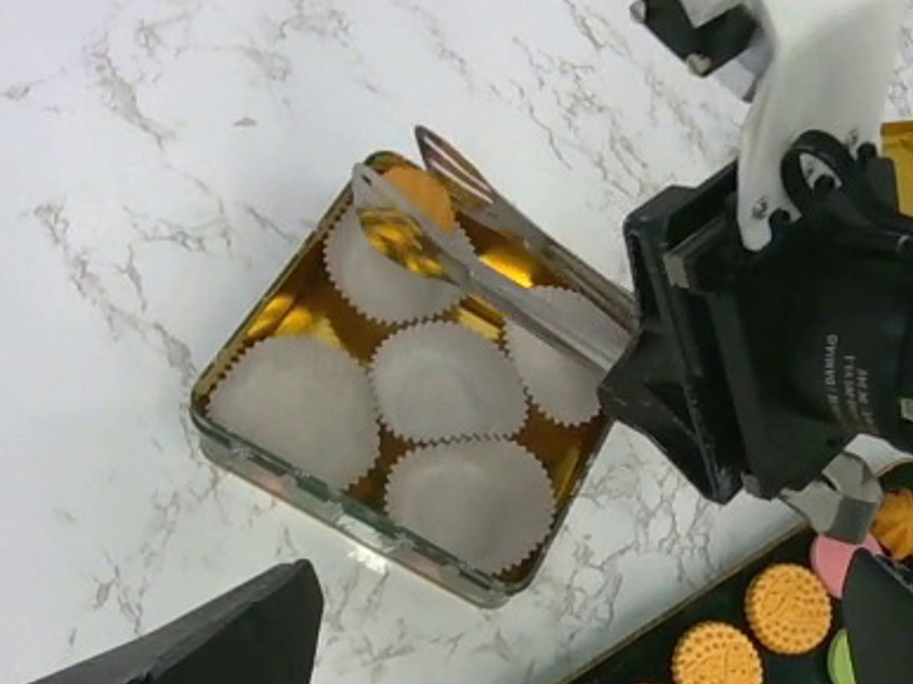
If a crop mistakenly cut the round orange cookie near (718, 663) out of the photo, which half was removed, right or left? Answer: Right
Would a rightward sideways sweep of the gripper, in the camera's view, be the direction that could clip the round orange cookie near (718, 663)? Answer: Yes
